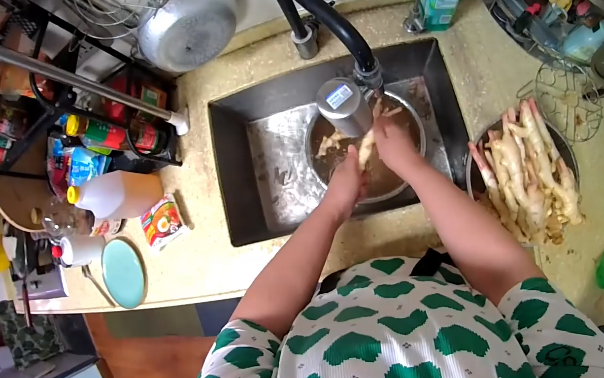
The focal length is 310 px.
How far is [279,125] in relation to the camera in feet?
3.58

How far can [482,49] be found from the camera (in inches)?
21.41

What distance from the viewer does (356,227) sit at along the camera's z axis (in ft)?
1.95

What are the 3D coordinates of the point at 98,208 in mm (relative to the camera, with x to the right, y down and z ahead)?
(-476, 38, 589)

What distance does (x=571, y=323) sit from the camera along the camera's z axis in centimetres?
17.7

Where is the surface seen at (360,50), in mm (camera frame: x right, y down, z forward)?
(62, -161, 322)

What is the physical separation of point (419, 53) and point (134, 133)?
692 millimetres

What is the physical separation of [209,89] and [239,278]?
0.45 metres

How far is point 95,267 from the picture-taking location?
790 mm

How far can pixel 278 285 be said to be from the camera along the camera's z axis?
1.284 ft

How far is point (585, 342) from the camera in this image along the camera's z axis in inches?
5.70

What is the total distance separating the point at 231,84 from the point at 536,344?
2.424 feet

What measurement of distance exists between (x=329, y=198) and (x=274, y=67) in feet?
1.17

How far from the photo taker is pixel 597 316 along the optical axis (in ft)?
1.41

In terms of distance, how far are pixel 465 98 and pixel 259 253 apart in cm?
55.2

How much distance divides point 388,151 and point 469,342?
0.35 meters

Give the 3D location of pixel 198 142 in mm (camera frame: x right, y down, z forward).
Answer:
(-254, -111, 702)

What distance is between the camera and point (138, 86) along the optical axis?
0.59m
